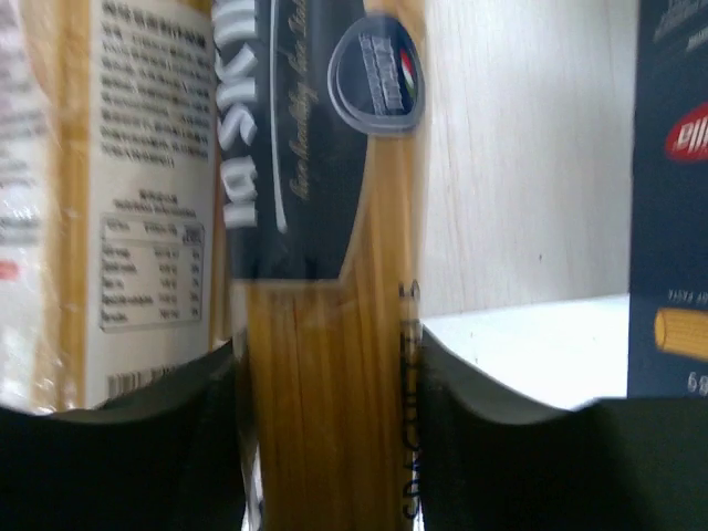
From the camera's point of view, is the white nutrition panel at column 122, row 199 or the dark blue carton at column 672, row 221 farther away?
the dark blue carton
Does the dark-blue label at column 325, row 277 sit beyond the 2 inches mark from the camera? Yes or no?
yes
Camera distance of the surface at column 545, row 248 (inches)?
6.8 inches
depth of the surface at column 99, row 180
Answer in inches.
4.5 inches
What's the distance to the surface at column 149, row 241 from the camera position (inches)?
4.8 inches
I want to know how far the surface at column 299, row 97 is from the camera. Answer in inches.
3.5 inches
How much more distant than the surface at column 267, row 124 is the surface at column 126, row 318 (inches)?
1.1 inches
